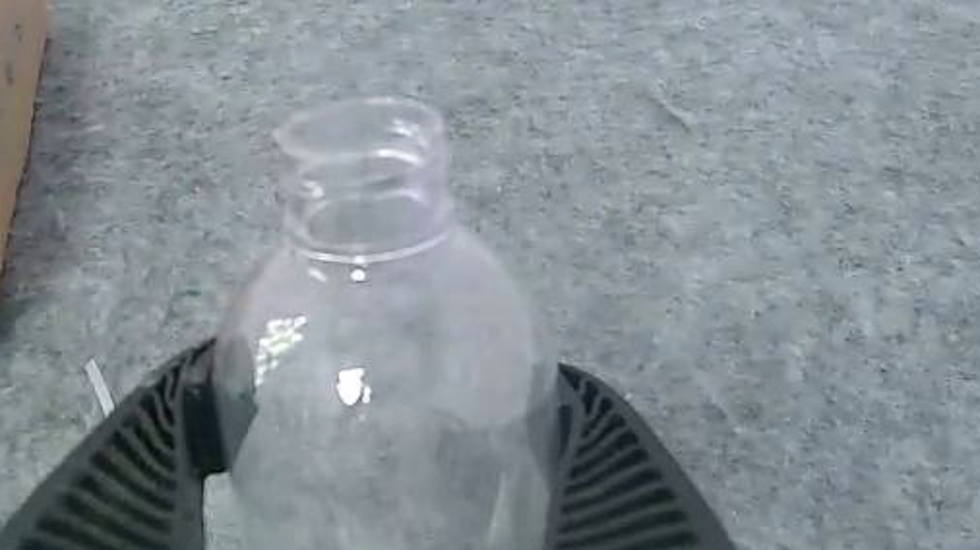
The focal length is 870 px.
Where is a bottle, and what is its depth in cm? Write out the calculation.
Position in the image: (384, 386)
Edge pixels: (215, 382), (556, 382)
Size in pixels = 556 − 215 = 341 px
Physical size ≈ 4.6 cm
Distance from the camera = focal length × physical size ÷ size in pixels = 870 × 4.6 ÷ 341 = 11.7 cm
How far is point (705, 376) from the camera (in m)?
0.27
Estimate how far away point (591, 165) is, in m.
0.32
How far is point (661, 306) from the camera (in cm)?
28.2
